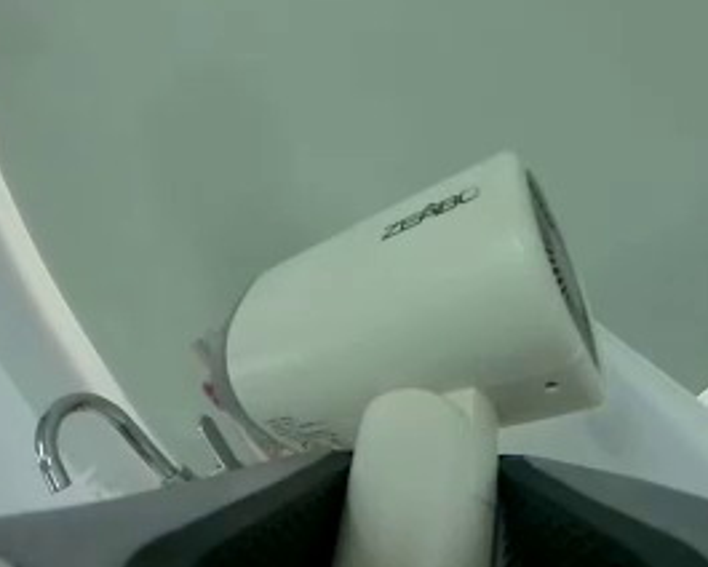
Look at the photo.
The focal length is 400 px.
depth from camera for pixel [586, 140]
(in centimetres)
46.0 centimetres
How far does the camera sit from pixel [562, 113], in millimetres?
460 millimetres
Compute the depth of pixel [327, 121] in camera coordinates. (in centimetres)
54.1 centimetres
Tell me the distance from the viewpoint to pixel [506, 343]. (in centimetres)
8.5 centimetres
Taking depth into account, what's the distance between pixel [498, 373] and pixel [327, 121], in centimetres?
51.8 centimetres
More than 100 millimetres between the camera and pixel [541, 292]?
No
